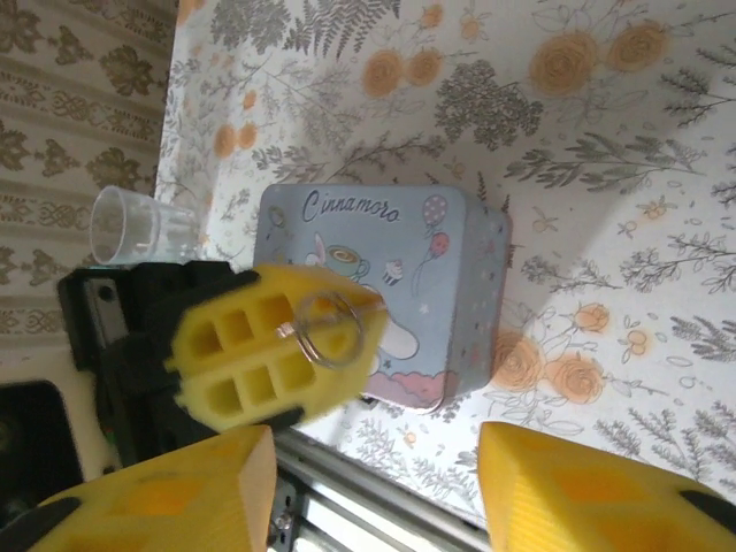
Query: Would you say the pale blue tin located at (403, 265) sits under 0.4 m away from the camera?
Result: Yes.
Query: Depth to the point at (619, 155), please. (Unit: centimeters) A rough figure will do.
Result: 26 cm.
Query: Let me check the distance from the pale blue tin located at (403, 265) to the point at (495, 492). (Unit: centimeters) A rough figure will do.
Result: 18 cm.
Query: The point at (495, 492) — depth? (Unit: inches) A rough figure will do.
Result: 3 in.
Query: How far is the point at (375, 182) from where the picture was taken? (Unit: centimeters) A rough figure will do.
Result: 37 cm.
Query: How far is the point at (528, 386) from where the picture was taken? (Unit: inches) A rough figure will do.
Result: 11 in.
